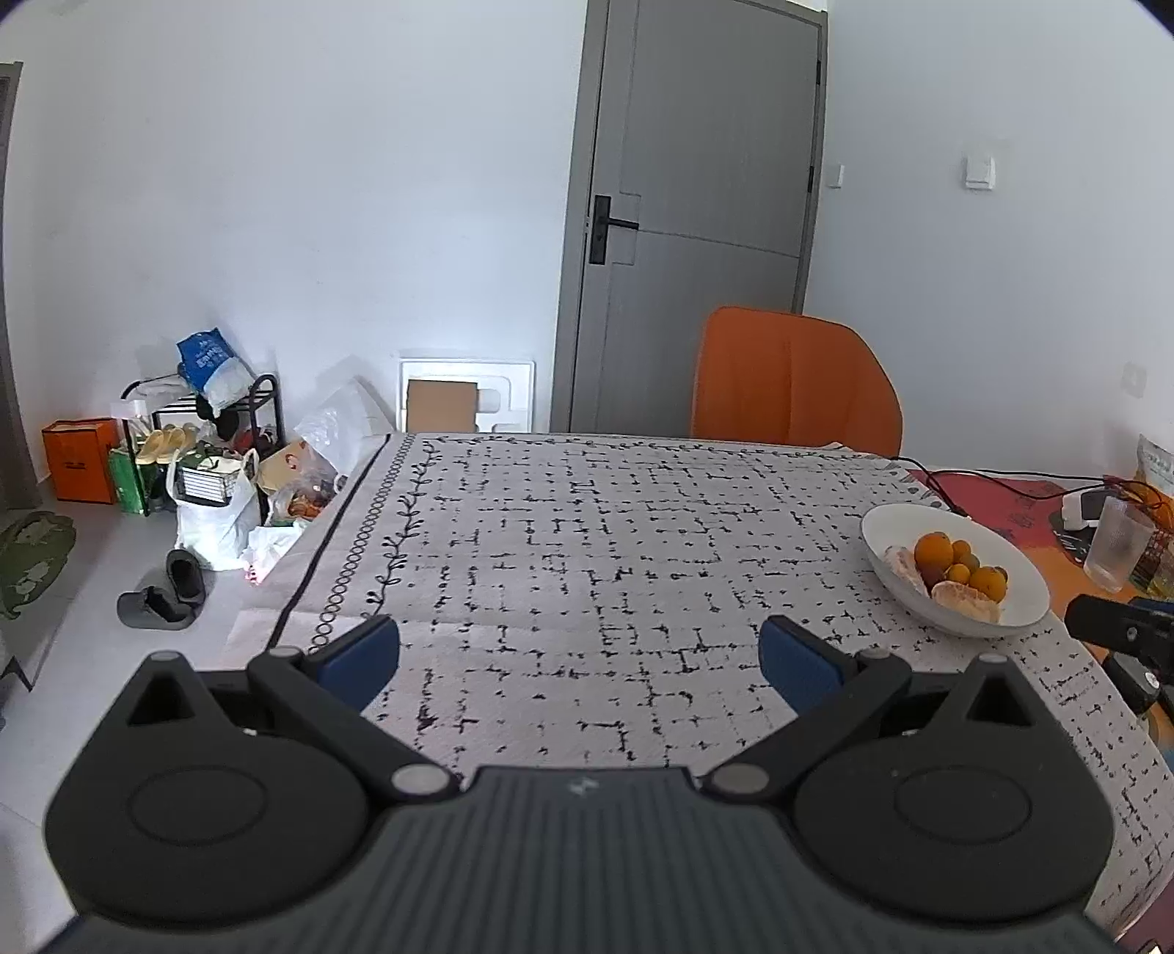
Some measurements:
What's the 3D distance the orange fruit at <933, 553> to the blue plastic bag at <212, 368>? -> 1.963 m
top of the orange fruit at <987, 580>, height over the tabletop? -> 0.036 m
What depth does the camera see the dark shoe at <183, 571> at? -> 1.372 m
